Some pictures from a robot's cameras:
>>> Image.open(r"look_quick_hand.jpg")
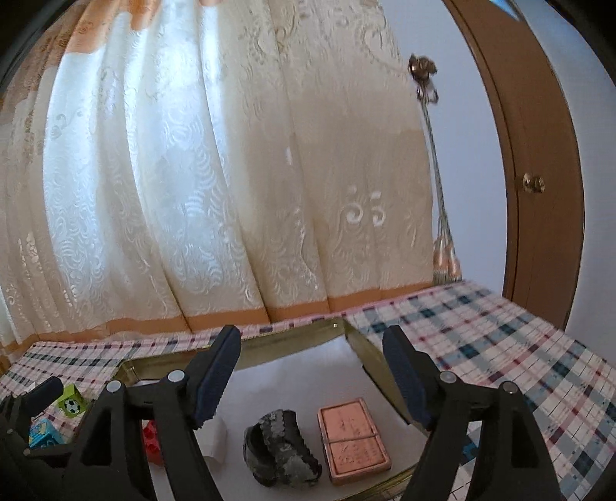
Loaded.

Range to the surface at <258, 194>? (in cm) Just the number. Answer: 32.5
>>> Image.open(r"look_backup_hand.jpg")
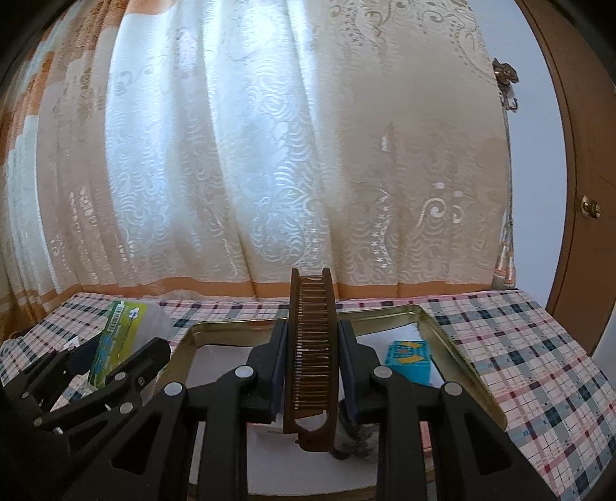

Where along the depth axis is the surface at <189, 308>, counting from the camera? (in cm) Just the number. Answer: 39.7
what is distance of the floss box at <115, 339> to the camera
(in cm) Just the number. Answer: 11.2
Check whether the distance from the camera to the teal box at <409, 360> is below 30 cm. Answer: yep
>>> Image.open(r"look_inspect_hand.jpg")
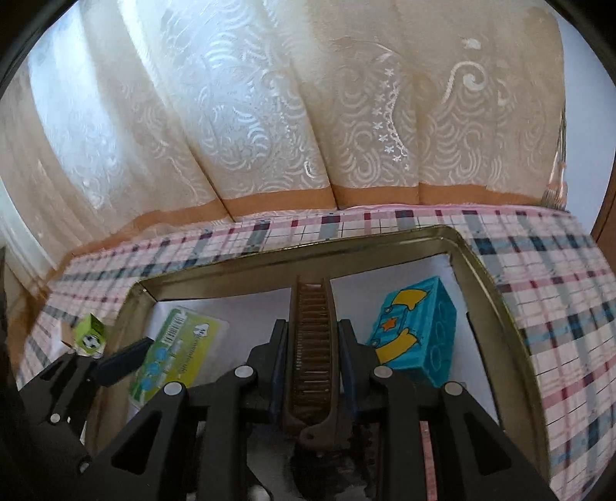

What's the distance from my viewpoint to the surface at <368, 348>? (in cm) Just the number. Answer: 9.5
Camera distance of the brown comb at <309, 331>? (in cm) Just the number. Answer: 11.5
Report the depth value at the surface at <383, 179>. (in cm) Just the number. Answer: 24.3
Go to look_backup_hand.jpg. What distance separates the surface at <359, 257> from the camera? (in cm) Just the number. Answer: 36.9
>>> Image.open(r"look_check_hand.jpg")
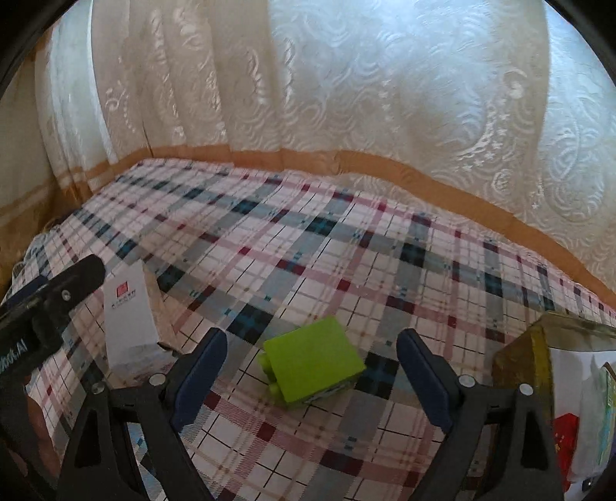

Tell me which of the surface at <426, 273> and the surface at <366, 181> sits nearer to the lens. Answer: surface at <426, 273>
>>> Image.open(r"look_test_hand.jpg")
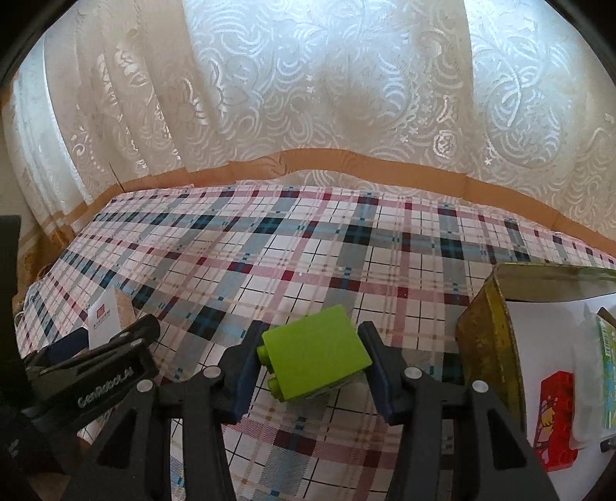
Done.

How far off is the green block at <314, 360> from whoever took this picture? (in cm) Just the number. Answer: 8.7
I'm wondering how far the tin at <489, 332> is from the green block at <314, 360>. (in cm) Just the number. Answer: 8.7
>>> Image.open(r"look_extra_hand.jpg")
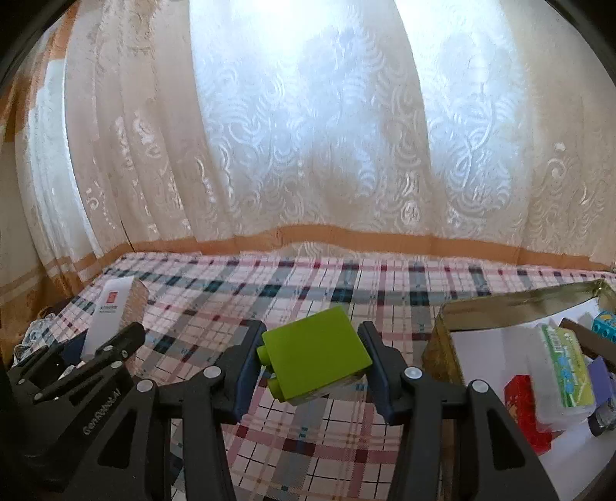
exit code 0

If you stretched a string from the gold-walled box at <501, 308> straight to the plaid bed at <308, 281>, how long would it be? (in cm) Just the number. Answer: 21.3
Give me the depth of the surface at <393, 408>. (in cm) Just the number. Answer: 6.4
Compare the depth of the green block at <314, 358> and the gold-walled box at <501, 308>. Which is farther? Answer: gold-walled box
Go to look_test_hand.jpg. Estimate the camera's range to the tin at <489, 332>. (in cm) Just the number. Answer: 9.0
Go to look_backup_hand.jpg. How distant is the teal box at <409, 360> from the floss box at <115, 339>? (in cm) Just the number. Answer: 23.0
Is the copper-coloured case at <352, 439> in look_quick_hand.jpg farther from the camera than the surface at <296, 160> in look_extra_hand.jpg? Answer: nope
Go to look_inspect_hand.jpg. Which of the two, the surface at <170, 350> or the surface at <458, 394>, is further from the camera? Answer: surface at <170, 350>
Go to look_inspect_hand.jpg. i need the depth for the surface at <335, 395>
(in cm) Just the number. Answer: 9.1
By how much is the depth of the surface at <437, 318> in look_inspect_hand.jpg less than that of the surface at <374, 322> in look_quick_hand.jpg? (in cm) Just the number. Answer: 22.9
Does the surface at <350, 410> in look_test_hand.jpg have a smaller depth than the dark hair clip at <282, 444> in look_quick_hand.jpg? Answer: yep
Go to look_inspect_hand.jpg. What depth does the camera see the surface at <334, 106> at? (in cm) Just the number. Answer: 19.0
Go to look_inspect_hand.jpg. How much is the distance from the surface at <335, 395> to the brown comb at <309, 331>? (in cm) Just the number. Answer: 3.5
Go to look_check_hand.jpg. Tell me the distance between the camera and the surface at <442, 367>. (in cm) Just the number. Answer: 7.3
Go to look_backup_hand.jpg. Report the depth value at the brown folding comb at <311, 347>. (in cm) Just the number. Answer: 10.8
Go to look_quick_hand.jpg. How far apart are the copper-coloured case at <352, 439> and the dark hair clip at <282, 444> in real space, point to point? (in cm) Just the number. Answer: 5.3
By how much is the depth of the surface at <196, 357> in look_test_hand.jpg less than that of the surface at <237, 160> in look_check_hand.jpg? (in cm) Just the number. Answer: 15.2
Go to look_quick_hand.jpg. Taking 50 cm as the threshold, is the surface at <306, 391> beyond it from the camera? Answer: nope
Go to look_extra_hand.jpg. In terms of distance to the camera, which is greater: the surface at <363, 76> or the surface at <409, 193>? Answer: surface at <409, 193>
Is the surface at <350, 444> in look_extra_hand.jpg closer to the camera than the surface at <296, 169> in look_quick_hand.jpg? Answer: yep
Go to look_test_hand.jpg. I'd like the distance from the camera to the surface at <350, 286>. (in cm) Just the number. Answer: 16.5
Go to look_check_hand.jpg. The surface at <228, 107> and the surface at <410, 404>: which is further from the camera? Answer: surface at <228, 107>
